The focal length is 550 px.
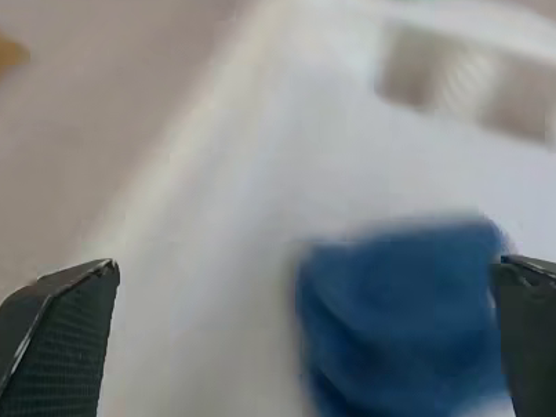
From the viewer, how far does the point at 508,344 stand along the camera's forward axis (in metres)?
0.10

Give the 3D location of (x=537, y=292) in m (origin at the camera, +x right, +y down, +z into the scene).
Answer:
(0.040, 0.013, 0.085)

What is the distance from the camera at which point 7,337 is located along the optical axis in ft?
0.22

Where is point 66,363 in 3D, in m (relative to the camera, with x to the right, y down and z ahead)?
(-0.030, 0.022, 0.074)

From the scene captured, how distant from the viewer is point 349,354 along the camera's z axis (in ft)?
0.69

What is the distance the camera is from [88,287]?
3.37 inches

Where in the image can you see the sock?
(403, 330)

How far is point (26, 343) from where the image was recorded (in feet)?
0.21

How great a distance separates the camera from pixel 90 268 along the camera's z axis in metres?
0.09

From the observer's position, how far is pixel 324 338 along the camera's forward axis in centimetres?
21.4

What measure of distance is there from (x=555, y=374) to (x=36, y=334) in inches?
2.82

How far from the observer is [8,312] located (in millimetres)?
71
